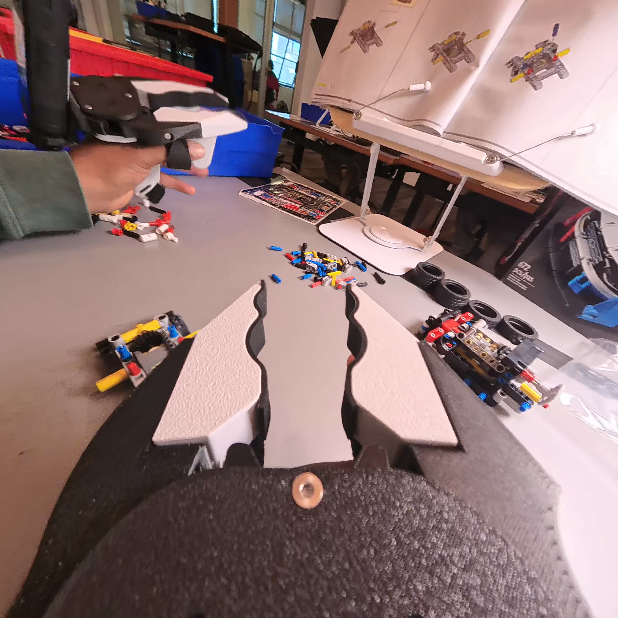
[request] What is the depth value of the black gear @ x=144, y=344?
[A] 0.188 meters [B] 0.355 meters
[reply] A
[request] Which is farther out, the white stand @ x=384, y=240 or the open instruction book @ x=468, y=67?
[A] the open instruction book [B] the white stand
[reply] B
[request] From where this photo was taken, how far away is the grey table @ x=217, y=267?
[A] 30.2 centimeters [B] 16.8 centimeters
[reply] A
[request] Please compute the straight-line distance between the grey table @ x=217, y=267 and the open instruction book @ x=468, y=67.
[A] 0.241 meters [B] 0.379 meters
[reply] B
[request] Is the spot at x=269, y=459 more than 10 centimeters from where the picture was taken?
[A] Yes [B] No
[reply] A
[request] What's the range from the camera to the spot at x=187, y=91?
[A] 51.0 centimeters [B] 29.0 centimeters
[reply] B
